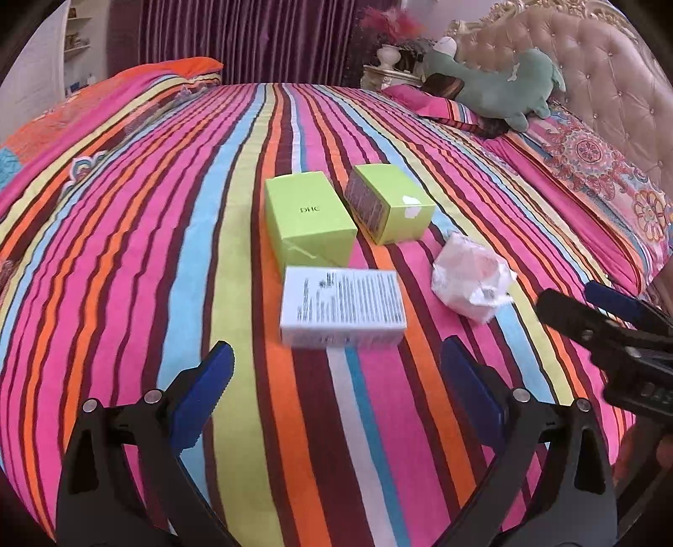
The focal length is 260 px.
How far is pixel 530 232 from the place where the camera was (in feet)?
1.084

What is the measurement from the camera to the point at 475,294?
167 mm

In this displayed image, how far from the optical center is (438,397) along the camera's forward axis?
0.150m

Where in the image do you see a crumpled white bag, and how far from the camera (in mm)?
(470, 279), 178 mm

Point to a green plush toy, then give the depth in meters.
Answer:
[500, 90], 0.605 meters

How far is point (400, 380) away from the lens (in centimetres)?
15.8

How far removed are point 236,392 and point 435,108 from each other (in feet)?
3.219

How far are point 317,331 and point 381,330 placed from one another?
3.8 centimetres

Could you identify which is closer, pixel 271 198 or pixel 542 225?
pixel 271 198

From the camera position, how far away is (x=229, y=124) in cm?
44.9

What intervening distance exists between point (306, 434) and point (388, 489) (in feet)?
0.197

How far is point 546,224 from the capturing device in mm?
377

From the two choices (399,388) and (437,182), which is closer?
(399,388)

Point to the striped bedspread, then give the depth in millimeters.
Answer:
(125, 235), 204 millimeters

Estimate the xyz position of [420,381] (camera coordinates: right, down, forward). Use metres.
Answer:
(0.057, 0.073, 0.157)

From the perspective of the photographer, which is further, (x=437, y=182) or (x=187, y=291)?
(x=437, y=182)

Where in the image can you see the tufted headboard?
[606, 71]

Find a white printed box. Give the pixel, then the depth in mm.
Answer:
(343, 306), 157 mm

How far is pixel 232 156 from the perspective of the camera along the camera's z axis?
1.099 ft

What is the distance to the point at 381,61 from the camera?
4.655 feet

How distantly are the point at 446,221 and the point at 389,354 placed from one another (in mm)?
198

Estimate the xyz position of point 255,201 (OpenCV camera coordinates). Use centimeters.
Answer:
(-8.9, -7.8, 26.6)
